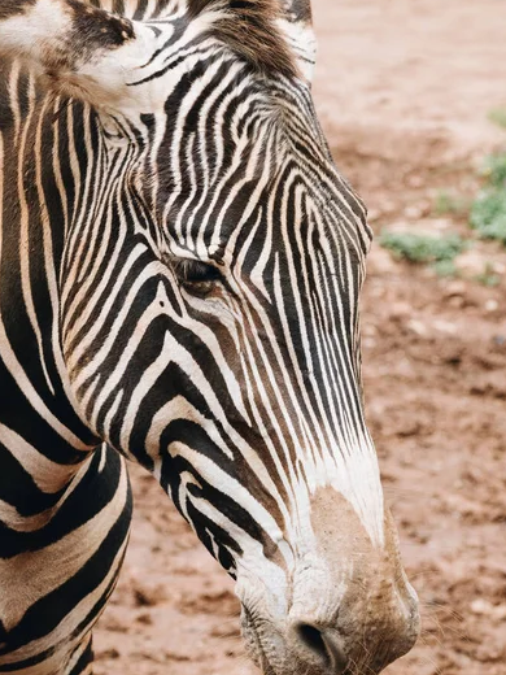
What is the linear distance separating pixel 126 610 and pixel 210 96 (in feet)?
9.90

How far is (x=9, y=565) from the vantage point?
2.42 meters

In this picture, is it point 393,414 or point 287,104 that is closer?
point 287,104

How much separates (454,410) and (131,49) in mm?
4328

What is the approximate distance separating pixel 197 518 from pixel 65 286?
529 mm

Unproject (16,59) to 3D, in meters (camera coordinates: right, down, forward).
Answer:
(-0.44, -0.52, 1.99)

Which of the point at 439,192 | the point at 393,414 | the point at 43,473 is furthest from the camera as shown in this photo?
the point at 439,192

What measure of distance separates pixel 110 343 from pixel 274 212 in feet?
1.32

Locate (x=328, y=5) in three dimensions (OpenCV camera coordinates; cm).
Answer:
(108, -470, 1520)

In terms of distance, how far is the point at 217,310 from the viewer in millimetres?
1939

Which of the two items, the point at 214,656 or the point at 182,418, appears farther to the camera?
the point at 214,656

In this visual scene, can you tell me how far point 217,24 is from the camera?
6.79ft

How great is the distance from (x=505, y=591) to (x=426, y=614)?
2590 mm

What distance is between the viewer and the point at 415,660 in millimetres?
4261

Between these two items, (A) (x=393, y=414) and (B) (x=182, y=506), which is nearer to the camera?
(B) (x=182, y=506)

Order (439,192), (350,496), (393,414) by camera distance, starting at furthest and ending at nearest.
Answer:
(439,192) → (393,414) → (350,496)

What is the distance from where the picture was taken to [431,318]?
6858 mm

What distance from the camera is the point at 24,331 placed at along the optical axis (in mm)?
2235

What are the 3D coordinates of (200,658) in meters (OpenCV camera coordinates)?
(-0.21, 1.29, 4.27)

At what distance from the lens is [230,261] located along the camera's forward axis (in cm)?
193

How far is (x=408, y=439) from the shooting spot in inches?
227

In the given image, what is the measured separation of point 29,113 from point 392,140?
295 inches

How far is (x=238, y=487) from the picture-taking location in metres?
1.96
